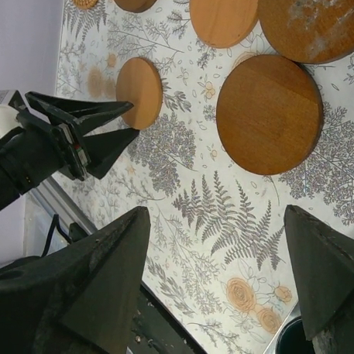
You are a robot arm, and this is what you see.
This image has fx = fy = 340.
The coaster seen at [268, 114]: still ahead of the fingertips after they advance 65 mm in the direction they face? yes
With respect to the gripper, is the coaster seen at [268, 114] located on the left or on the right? My answer: right.
